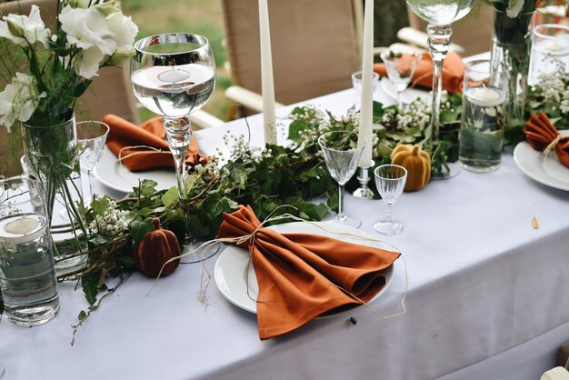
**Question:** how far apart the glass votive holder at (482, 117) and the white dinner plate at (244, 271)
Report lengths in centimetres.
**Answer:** 56 cm

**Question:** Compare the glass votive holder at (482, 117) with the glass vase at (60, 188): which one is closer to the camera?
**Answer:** the glass vase

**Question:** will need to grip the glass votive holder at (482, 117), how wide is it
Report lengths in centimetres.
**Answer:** 8 cm

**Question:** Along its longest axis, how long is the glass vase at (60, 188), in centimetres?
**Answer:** 22 cm

